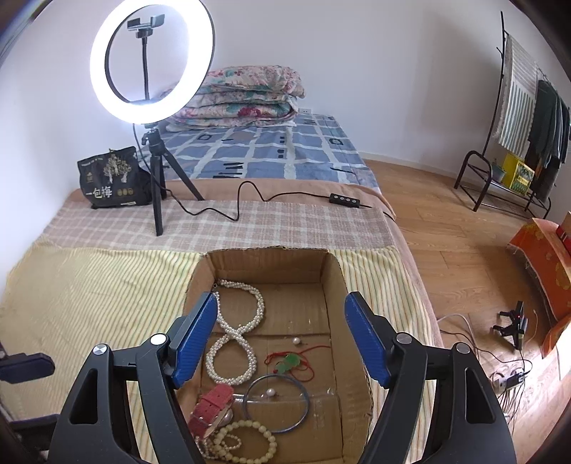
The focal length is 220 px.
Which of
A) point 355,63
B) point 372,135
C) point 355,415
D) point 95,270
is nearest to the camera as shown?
point 355,415

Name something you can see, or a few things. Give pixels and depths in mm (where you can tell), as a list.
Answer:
- beaded bracelet (246, 443)
- pearl necklace (236, 336)
- cardboard box (335, 286): 251 mm
- red-cord pendant (291, 362)
- thin bangle (275, 402)
- red-strap watch (211, 405): 138 mm

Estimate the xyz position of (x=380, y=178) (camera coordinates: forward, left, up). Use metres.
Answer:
(1.292, -0.648, 0.381)

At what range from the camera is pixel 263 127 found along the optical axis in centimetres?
97.4

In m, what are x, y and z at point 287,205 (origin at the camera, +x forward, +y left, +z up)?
(0.451, -0.014, 0.067)

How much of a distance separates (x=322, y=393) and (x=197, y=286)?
0.19 meters

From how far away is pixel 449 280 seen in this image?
69.7cm

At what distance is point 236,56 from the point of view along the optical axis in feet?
3.46

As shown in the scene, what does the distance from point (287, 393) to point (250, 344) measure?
7.3 cm

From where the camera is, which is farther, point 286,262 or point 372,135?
point 372,135

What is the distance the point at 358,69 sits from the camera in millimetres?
1073

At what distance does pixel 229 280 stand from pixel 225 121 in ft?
3.11

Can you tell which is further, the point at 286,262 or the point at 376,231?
the point at 376,231

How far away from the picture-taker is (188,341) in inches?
2.99

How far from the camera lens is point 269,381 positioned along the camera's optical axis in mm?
204

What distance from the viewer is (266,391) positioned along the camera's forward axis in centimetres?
19.4

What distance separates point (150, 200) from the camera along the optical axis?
0.47m

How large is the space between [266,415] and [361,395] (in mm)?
99
